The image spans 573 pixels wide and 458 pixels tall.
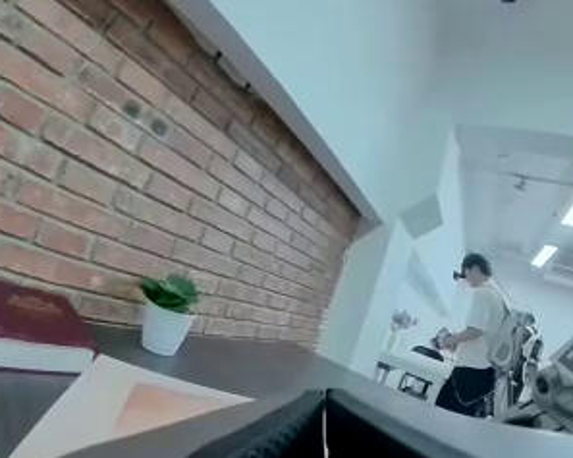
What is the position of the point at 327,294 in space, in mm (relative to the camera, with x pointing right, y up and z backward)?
(193, -317, -1366)

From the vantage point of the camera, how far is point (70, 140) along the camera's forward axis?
0.497 metres

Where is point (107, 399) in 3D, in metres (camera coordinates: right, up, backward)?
(-0.195, -0.174, -0.258)

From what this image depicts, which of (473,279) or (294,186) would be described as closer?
(294,186)

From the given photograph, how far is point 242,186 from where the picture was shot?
0.857 m

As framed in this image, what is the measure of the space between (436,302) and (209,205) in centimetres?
348.3

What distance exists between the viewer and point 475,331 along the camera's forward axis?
5.460 feet

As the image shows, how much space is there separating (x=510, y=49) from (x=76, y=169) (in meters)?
2.318

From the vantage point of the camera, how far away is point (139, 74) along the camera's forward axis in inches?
22.54

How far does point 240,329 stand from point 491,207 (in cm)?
440.8

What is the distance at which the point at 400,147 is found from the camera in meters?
1.416

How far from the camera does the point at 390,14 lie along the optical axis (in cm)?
108.8

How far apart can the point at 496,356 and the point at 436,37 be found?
2.195 metres

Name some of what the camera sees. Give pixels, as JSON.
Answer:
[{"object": "folder", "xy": [126, 416]}]

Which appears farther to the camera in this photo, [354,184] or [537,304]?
[537,304]

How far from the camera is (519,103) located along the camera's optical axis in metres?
1.298

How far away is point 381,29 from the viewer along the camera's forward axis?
1048 millimetres

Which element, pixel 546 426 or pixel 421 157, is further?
pixel 421 157
